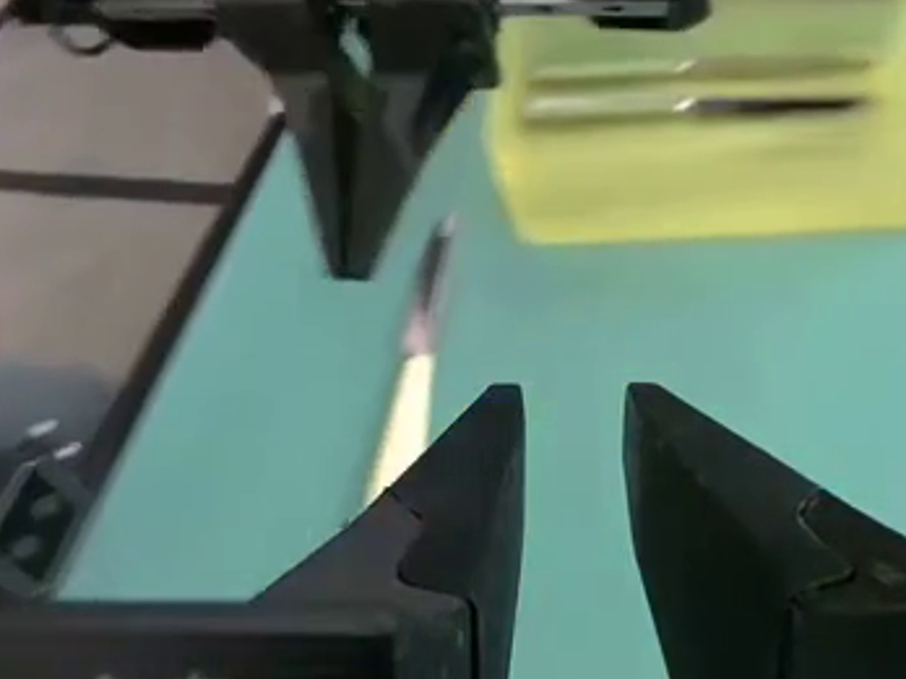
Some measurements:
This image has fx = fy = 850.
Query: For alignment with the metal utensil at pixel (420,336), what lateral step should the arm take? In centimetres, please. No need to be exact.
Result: left by 5 cm
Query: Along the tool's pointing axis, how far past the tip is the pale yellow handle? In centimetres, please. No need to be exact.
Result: approx. 25 cm
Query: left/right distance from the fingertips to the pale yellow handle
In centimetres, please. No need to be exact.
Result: left by 5 cm
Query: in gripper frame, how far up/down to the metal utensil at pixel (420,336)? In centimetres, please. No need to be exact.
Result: down by 11 cm
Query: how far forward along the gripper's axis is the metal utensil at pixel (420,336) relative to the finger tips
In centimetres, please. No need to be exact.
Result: approx. 28 cm
